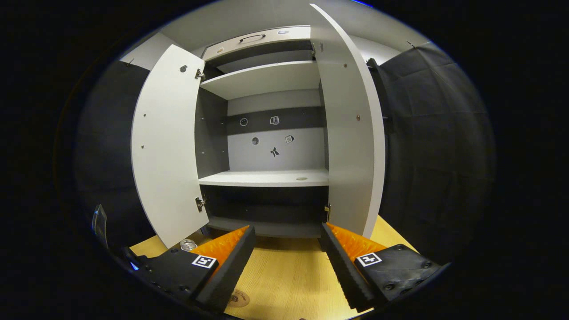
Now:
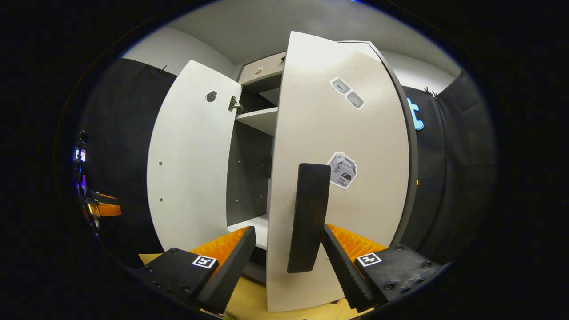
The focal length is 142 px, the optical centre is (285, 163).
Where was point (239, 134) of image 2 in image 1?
[201, 96]
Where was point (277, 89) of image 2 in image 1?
[231, 63]
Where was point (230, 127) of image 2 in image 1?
[195, 92]
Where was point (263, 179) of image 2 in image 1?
[224, 136]
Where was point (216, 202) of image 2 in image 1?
[188, 153]
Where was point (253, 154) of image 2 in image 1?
[213, 114]
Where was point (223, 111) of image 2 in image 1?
[191, 80]
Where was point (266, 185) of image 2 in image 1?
[226, 143]
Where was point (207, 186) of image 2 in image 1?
[180, 137]
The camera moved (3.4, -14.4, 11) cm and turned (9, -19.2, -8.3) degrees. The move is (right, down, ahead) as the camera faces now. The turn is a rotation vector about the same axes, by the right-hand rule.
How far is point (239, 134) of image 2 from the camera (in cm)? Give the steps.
In image 1: (201, 96)
Lens distortion: too large to triangulate
Estimated depth ≈ 46.2 cm
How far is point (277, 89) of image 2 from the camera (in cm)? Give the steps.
In image 1: (231, 63)
Lens distortion: too large to triangulate
Estimated depth ≈ 48.8 cm
